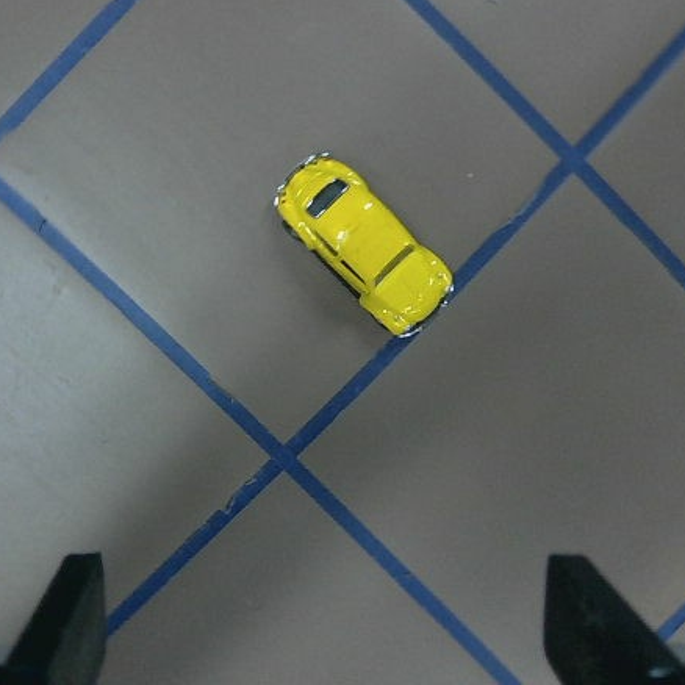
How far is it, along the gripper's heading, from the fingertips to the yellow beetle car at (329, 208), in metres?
About 0.205 metres, forward only.
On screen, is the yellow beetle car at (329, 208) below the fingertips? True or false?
False.
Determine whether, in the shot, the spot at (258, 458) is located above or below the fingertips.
In the shot, the spot at (258, 458) is above the fingertips.
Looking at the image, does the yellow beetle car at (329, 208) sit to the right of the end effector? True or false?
true
